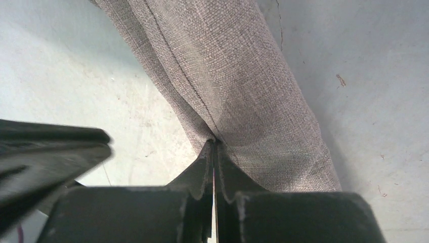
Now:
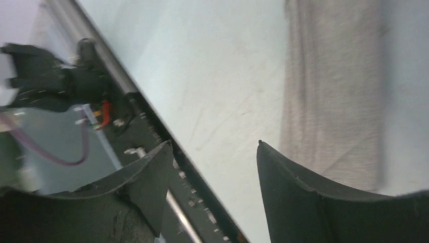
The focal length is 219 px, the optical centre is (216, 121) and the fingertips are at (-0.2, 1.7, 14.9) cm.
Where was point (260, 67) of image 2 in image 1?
[129, 94]
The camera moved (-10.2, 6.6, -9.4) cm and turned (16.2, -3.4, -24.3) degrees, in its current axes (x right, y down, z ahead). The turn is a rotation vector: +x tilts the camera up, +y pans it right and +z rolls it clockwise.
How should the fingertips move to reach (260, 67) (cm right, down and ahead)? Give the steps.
Same point in image 1: (129, 94)
Lens distortion: small
With the camera's turn undone = (129, 94) rotated by (-16.2, 3.4, 24.3) degrees = (150, 125)
Parallax in x = 150 - 260 = -110 px
Pixels from centre = 150 - 216 = -66 px
Depth = (focal length × move right - pixels from centre × move ahead) / parallax = (219 × (-10.2) - (-66) × (-9.4)) / (-110) = (-2233.8 - 620.4) / (-110) = -2854.2 / (-110) = 25.9 cm
Right of the camera = (x - centre x) × depth / focal length = (260 - 216) × 25.9 / 219 = 5.2 cm
Down from the camera = (y - centre y) × depth / focal length = (67 - 121) × 25.9 / 219 = -6.4 cm
Offset = (right, down, depth) - fingertips = (5.2, -6.4, 25.9) - (-0.2, 1.7, 14.9) = (5.4, -8.1, 11.0) cm
Between the fingers? no
